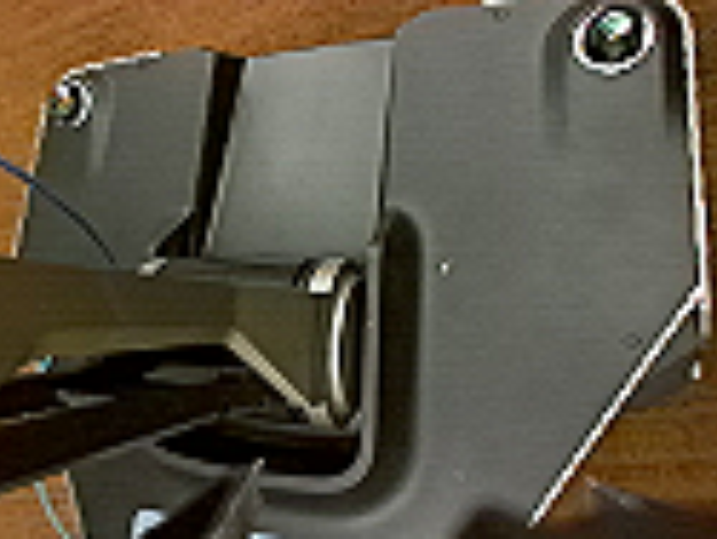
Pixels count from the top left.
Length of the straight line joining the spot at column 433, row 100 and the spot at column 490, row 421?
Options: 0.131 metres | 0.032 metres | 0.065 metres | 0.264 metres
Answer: 0.264 metres
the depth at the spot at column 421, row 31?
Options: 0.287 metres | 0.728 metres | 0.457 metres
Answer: 0.457 metres
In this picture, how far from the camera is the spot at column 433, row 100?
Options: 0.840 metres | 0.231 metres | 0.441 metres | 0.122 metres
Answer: 0.441 metres
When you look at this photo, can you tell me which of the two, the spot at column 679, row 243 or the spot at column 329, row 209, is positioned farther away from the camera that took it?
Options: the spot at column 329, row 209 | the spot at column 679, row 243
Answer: the spot at column 329, row 209
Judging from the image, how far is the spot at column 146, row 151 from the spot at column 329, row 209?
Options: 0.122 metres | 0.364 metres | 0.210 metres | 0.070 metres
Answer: 0.210 metres
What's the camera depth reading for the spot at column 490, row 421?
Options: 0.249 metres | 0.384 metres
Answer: 0.384 metres
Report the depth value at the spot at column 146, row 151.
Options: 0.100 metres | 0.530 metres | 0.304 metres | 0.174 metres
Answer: 0.530 metres
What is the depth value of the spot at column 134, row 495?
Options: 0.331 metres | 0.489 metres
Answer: 0.489 metres
